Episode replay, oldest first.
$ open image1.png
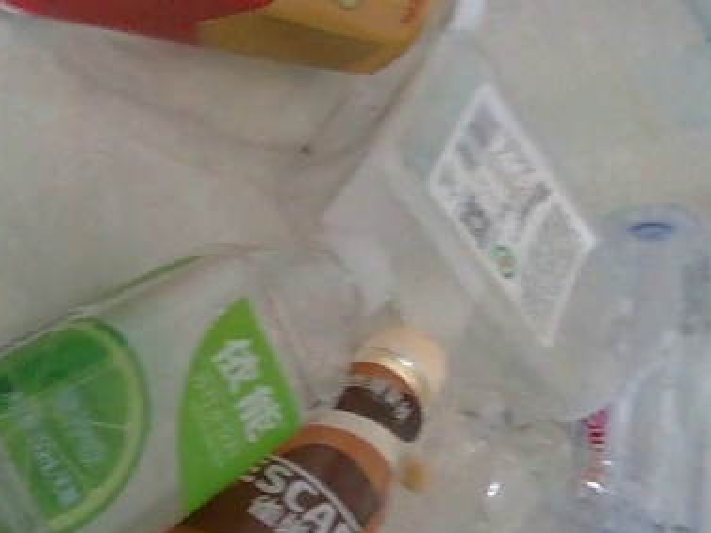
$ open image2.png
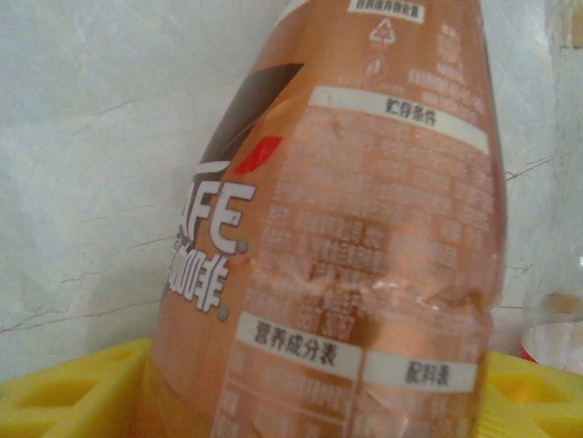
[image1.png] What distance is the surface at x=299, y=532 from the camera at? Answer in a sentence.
The depth of the surface at x=299, y=532 is 189 mm.
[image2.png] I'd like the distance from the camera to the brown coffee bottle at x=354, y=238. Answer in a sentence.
Relative to the camera, the brown coffee bottle at x=354, y=238 sits at a depth of 48 mm.
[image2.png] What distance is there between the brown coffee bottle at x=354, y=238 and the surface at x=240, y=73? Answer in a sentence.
Measured in 3D, the distance from the brown coffee bottle at x=354, y=238 to the surface at x=240, y=73 is 62 mm.
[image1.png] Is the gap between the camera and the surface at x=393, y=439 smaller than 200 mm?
no
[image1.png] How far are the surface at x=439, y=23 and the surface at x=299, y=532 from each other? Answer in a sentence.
The actual distance between the surface at x=439, y=23 and the surface at x=299, y=532 is close to 183 mm.
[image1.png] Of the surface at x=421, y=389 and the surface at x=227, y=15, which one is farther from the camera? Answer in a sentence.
Comparing the surface at x=421, y=389 and the surface at x=227, y=15, the more distant object is the surface at x=421, y=389.
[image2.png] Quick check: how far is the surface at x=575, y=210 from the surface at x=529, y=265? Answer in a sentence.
The distance from the surface at x=575, y=210 to the surface at x=529, y=265 is 22 mm.
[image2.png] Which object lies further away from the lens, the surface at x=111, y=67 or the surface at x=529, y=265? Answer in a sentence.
Between the surface at x=111, y=67 and the surface at x=529, y=265, the more distant from the lens is the surface at x=529, y=265.
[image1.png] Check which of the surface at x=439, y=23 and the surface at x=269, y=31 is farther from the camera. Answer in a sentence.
Comparing the surface at x=439, y=23 with the surface at x=269, y=31, the object at greater depth is the surface at x=439, y=23.
